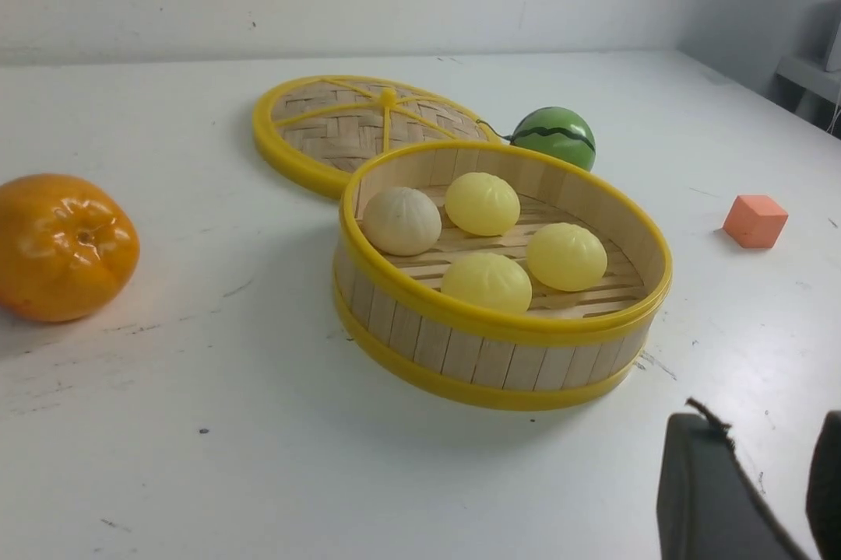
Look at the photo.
<question>Would you advise leaving a bigger empty area for the orange cube at [757, 216] than for the steamer basket at [539, 360] on a desk?
A. no B. yes</question>
<answer>A</answer>
<question>Which way would you flick the woven lid, right or left from the camera's view, to widen its gap to the orange cube at [757, 216]?
A. right B. left</question>
<answer>B</answer>
<question>Suppose a light puff of air blows the woven lid slightly toward the camera's right. Do the woven lid and the orange cube at [757, 216] end up closer together or further apart?
A. closer together B. further apart</question>
<answer>A</answer>
